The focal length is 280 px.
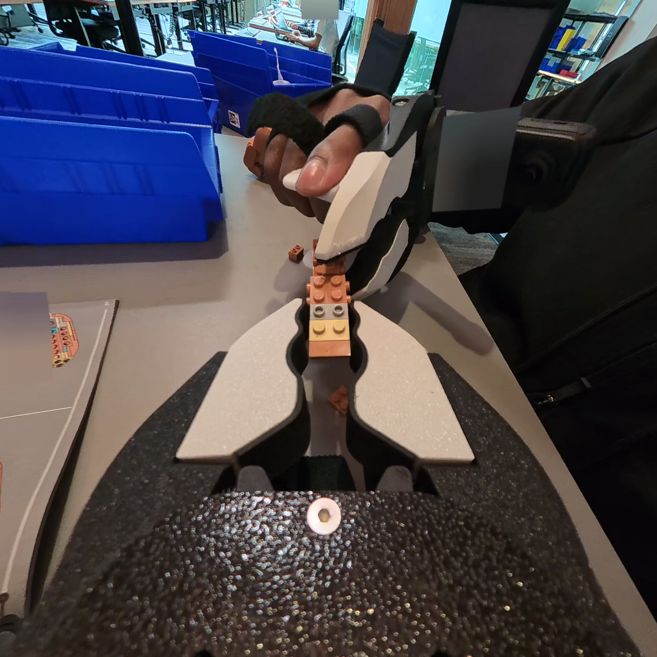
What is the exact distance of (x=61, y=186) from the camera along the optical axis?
0.22 metres

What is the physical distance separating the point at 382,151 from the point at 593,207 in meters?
0.24

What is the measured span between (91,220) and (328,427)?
0.27 m

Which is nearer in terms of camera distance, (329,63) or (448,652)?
(448,652)

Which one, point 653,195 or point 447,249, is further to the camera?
point 447,249

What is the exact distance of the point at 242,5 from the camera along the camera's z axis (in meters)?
4.59

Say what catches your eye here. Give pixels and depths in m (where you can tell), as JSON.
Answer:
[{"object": "brick strip", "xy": [329, 316], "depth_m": 0.114}, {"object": "printed booklet", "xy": [53, 373]}, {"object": "small brown brick", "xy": [295, 253], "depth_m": 0.290}, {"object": "grey table", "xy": [178, 284], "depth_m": 0.248}]

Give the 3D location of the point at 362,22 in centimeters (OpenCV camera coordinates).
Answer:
(46.1, -418.0, 376.8)

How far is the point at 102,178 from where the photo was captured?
0.718 ft

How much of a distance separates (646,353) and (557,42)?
6729 millimetres

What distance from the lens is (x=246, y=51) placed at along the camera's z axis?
0.58 m

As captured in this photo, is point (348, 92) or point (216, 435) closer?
point (216, 435)

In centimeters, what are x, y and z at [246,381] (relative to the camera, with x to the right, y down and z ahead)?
(-2.4, 1.6, 8.2)

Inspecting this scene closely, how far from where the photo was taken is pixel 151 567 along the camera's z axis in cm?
4.3

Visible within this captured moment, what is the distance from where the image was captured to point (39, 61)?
0.29 meters

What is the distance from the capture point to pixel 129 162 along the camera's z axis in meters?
0.21

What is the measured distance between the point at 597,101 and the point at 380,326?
0.39m

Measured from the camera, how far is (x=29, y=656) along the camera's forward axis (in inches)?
1.49
